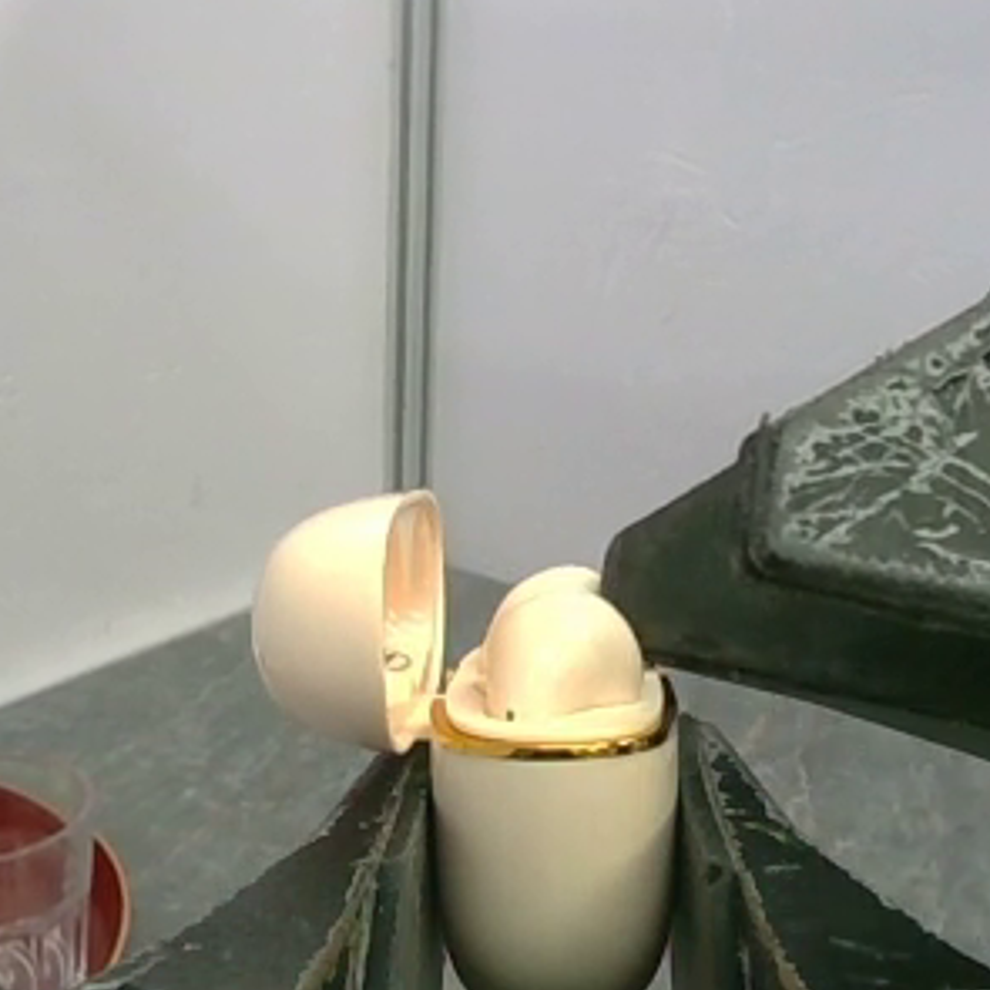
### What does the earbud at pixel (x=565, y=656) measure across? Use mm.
13

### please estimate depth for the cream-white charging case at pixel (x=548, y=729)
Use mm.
110

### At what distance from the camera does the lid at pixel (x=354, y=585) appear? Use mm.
111

